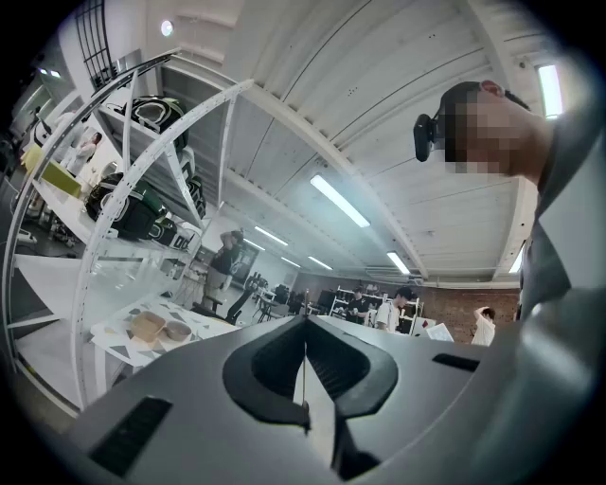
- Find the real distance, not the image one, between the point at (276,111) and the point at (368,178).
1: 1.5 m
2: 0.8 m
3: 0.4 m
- 1: 1.5 m
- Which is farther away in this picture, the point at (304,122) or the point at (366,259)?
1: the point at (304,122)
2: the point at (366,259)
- 2: the point at (366,259)
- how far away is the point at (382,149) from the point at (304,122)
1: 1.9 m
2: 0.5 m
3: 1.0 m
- 3: 1.0 m
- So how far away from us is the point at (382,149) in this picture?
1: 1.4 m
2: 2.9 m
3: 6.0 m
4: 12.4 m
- 1: 1.4 m
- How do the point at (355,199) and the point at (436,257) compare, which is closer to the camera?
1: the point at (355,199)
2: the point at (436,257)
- 1: the point at (355,199)
